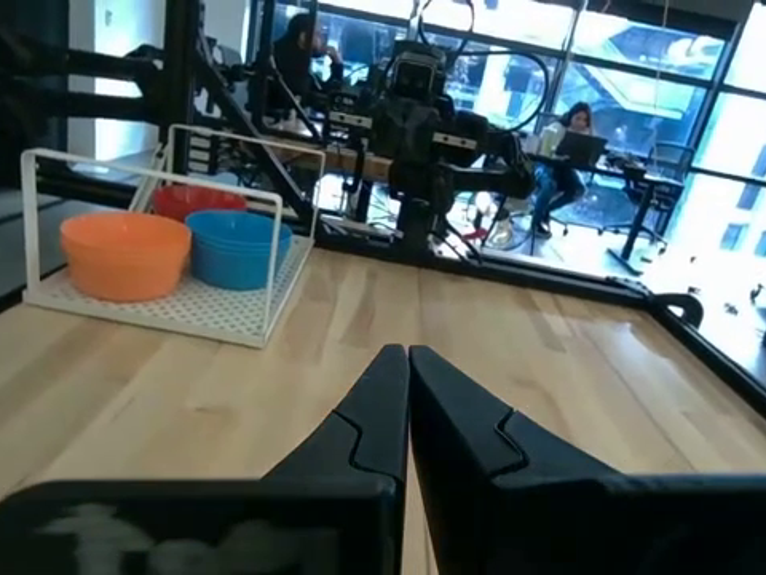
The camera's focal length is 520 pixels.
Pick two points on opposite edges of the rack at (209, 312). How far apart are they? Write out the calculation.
Real size ≈ 31.5 cm
Edges: (24, 212), (303, 264)
Size in the image = √((303 - 24)² + (264 - 212)²) = 284 px
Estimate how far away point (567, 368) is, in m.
0.547
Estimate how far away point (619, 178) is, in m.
4.639
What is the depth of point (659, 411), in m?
0.495
